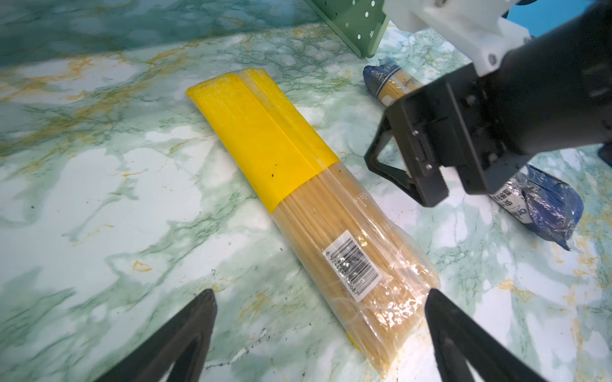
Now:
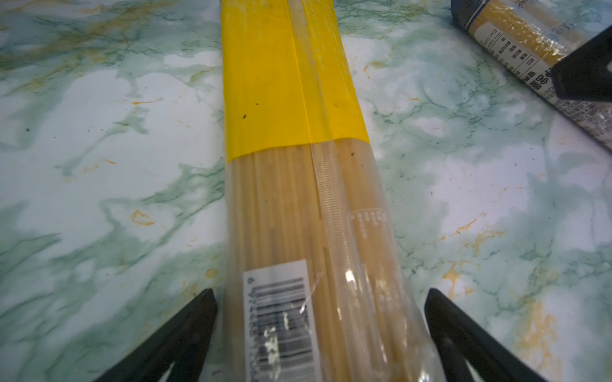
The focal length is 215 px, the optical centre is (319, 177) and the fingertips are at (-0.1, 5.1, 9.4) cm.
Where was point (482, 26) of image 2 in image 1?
[385, 97]
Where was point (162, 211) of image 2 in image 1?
[157, 259]
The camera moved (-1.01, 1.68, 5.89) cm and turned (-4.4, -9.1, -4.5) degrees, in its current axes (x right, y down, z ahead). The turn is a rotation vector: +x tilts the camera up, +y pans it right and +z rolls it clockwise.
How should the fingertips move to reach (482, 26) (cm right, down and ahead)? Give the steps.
In image 1: (385, 97)
Lens distortion: small
Corrected for the turn = (385, 97) rotated by (4.4, 9.1, 4.5) degrees = (435, 79)
Shift in y = 79 - 26 = 53 px
Pixels from centre = 79 - 177 = -98 px
Depth = (focal length * move down - pixels from centre * move ahead) / shift = (215 * 1.68 - (-98) * 5.89) / 53 = (361.2 - (-577.22)) / 53 = 938.42 / 53 = 17.7 cm
Right of the camera ≈ 13.5 cm
Down from the camera ≈ -11.6 cm
From the fingertips = (right, down, depth) - fingertips = (13.5, -11.6, 17.7) - (-0.1, 5.1, 9.4) = (13.6, -16.7, 8.3) cm
Would the fingertips close on that exact spot? no
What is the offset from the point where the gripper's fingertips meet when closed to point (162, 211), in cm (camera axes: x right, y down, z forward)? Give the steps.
In image 1: (157, 259)
Lens distortion: small
Corrected for the turn = (157, 259) rotated by (4.4, 9.1, 4.5) degrees = (204, 224)
Shift in x = 204 - 162 = 42 px
Pixels from centre = 204 - 319 = -115 px
Depth = (focal length * move right - pixels from centre * move ahead) / shift = (215 * (-1.01) - (-115) * 5.89) / 42 = (-217.15 - (-677.35)) / 42 = 460.2 / 42 = 11.0 cm
Right of the camera = (x - centre x) * depth / focal length = (162 - 319) * 11.0 / 215 = -8.0 cm
Down from the camera = (y - centre y) * depth / focal length = (211 - 177) * 11.0 / 215 = 1.7 cm
From the fingertips = (right, down, depth) - fingertips = (-8.0, 1.7, 11.0) - (-0.1, 5.1, 9.4) = (-7.9, -3.4, 1.6) cm
Would the fingertips close on that exact spot? no
